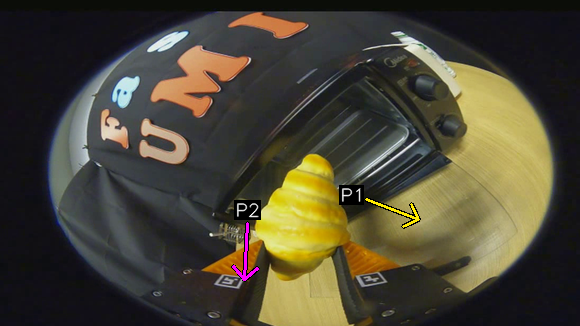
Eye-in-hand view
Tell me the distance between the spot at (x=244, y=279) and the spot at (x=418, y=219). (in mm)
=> 224mm.
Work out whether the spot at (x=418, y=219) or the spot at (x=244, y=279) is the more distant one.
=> The spot at (x=418, y=219).
